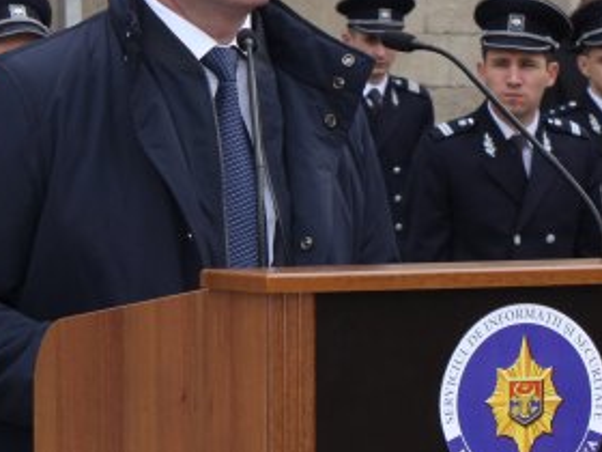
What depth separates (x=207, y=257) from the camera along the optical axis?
6.96 m

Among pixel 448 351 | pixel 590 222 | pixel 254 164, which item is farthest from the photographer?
pixel 590 222

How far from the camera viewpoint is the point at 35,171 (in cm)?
704

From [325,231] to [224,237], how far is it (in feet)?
0.53

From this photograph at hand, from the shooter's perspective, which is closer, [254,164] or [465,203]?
[254,164]

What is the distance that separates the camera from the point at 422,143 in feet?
61.6

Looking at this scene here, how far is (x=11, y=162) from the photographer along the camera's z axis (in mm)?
7026

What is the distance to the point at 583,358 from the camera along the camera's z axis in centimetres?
614

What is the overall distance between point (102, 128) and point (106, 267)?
22 cm

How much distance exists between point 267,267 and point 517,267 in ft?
1.47

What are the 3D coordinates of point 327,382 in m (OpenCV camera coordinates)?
(0.03, 0.17, 5.88)

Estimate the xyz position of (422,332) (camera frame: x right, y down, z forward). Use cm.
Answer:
(14, 12, 598)

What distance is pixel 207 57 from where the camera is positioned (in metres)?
7.20

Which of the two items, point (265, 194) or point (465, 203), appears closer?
point (265, 194)

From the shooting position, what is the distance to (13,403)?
6731 mm

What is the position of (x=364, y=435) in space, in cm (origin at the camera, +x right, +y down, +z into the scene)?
(7, 23, 592)

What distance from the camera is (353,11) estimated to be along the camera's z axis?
2250 centimetres

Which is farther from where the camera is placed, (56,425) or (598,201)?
(598,201)

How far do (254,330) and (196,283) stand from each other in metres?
1.19

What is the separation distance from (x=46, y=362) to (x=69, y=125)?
64 centimetres

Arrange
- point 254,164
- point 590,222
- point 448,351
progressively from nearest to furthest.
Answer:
point 448,351 → point 254,164 → point 590,222

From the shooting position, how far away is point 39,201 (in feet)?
23.1

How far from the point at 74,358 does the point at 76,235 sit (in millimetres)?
569
